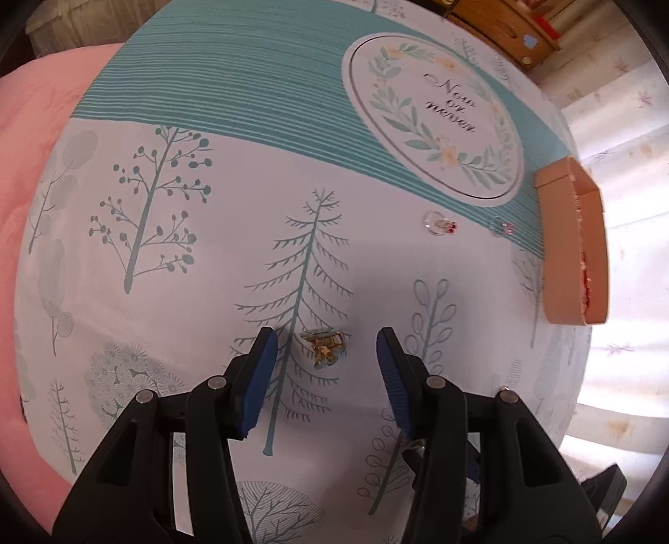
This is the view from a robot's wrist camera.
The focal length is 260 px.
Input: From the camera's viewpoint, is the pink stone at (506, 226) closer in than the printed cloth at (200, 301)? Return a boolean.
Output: false
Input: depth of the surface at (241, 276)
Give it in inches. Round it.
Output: approximately 5 inches
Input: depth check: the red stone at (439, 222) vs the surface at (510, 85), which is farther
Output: the surface at (510, 85)
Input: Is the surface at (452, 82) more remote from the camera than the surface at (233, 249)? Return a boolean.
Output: true
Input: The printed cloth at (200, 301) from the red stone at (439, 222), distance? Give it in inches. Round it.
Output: approximately 6 inches
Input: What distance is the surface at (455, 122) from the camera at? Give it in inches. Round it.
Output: approximately 7 inches
